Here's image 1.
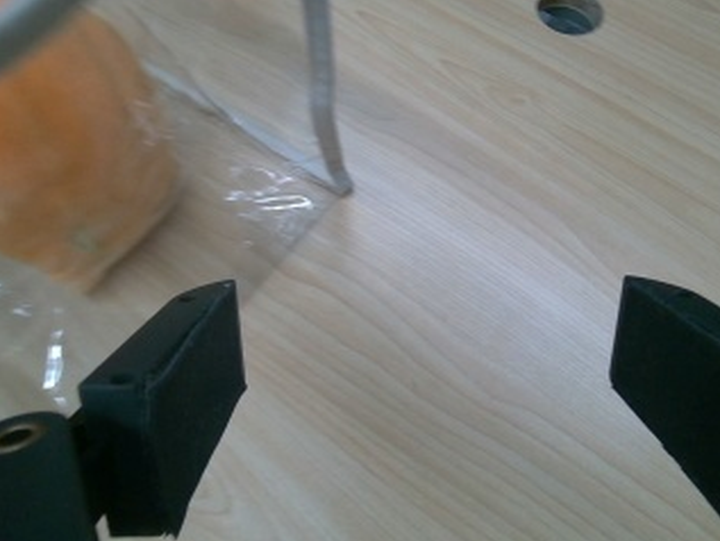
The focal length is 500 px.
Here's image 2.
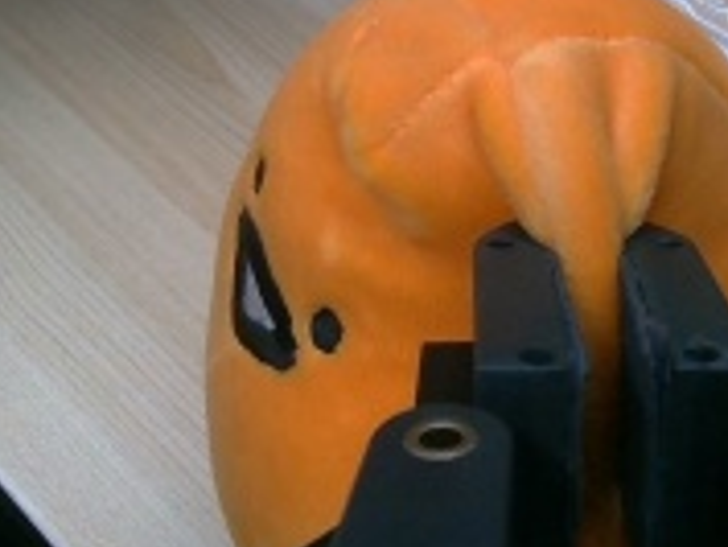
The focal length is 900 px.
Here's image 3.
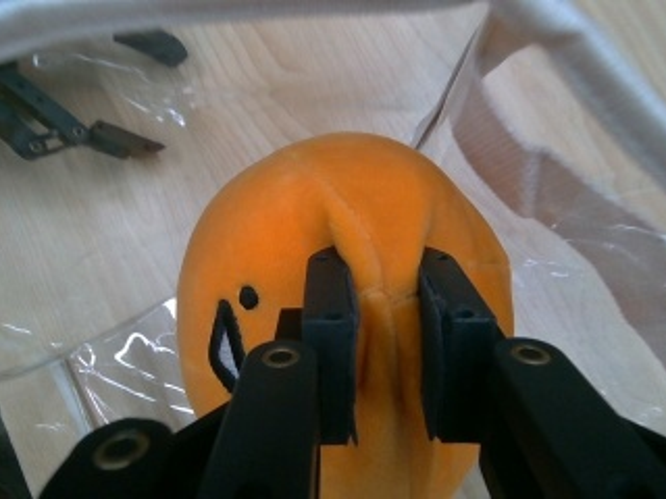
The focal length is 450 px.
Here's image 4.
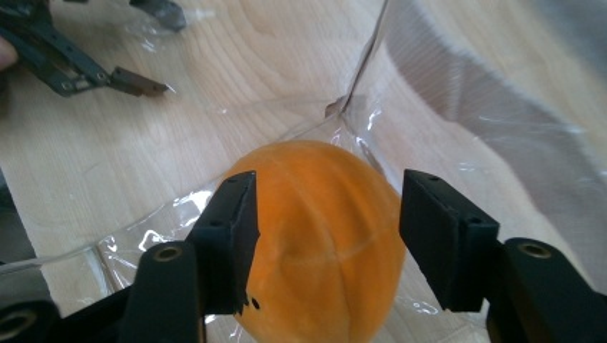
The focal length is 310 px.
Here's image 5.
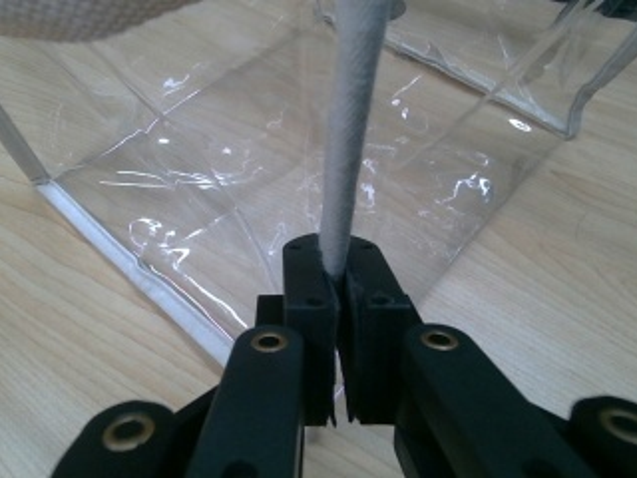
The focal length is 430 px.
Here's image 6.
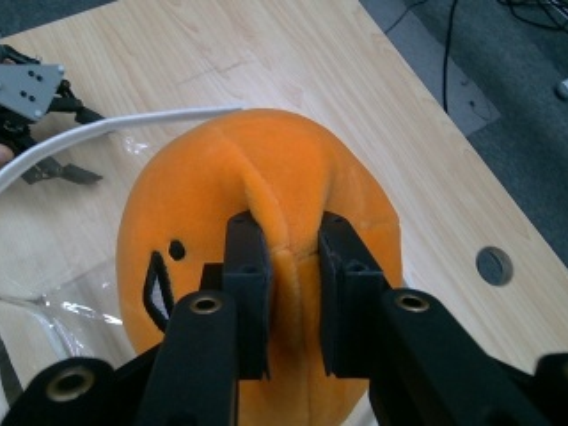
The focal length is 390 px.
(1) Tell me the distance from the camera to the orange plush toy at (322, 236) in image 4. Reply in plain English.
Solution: The camera depth at the orange plush toy at (322, 236) in image 4 is 130 millimeters.
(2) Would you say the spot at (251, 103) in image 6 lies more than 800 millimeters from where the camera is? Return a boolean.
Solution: False
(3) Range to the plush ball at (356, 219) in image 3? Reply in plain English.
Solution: The distance from the camera to the plush ball at (356, 219) in image 3 is 97 millimeters.
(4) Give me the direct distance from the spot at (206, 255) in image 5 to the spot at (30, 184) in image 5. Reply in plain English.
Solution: The 3D distance between the spot at (206, 255) in image 5 and the spot at (30, 184) in image 5 comes to 117 millimeters.
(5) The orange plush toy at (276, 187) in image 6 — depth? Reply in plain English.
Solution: The orange plush toy at (276, 187) in image 6 sits 97 millimeters from the camera.
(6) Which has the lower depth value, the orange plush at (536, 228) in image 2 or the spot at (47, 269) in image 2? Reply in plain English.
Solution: For the orange plush at (536, 228) in image 2 versus the spot at (47, 269) in image 2, closer to the camera is the orange plush at (536, 228) in image 2.
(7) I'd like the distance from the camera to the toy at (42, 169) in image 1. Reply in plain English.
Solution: The image puts the toy at (42, 169) in image 1 at a depth of 221 millimeters.
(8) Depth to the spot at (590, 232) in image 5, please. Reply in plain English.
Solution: The distance from the camera to the spot at (590, 232) in image 5 is 240 millimeters.
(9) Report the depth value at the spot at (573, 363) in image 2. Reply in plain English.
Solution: The distance between the lens and the spot at (573, 363) in image 2 is 74 millimeters.
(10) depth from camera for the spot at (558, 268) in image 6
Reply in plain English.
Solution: The distance from the camera to the spot at (558, 268) in image 6 is 512 millimeters.
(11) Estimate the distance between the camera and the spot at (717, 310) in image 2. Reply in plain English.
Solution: From where the picture was taken, the spot at (717, 310) in image 2 is about 79 millimeters away.
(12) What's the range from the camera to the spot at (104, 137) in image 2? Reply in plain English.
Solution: The spot at (104, 137) in image 2 has a depth from the camera of 290 millimeters.
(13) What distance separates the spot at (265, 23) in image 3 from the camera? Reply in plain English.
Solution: The z-distance from the camera to the spot at (265, 23) in image 3 is 307 millimeters.
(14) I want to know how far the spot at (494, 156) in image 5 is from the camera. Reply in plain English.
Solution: The image puts the spot at (494, 156) in image 5 at a depth of 267 millimeters.
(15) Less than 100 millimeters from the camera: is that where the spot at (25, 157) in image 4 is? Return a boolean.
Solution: False
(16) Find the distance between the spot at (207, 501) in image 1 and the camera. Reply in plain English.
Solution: The spot at (207, 501) in image 1 appears at a camera distance of 244 millimeters.
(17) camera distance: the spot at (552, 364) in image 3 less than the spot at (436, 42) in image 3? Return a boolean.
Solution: True
